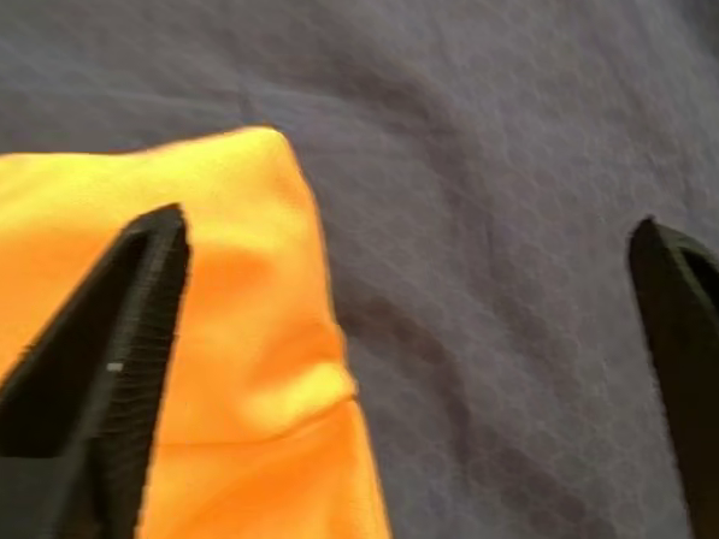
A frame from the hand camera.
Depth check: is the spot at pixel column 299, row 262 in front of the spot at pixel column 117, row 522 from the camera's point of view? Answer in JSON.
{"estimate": false}
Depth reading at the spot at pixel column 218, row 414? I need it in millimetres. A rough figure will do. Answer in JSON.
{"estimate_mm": 170}
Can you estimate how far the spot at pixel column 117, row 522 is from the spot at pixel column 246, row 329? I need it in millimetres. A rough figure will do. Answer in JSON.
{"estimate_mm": 88}
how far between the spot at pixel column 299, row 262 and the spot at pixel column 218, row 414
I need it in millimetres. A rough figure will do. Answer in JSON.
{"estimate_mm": 38}
